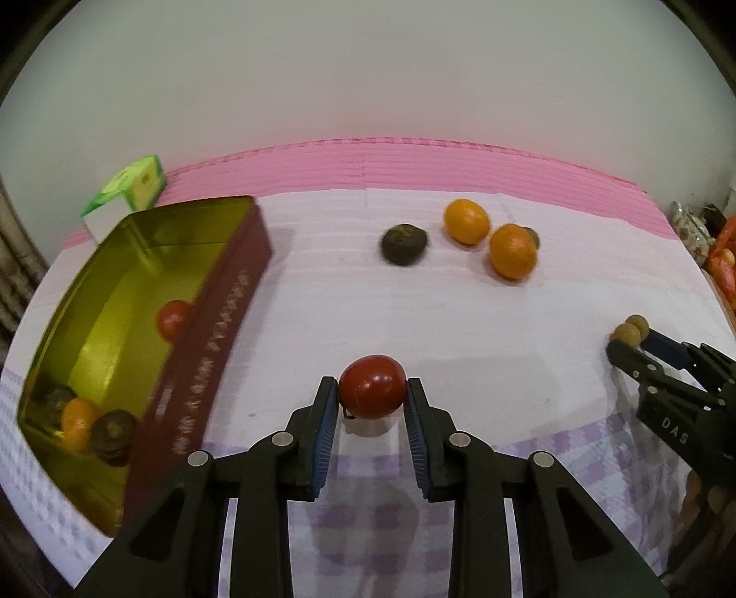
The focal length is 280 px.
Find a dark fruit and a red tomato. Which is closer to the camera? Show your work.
Dark fruit: pixel (405, 241), depth ≈ 19.6 cm
Red tomato: pixel (371, 387), depth ≈ 10.8 cm
Depths: 10.8 < 19.6
Answer: red tomato
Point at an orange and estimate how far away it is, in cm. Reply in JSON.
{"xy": [466, 221], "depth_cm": 20.2}
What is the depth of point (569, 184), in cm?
30.9
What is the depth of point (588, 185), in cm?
31.4
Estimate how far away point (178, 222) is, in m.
0.21
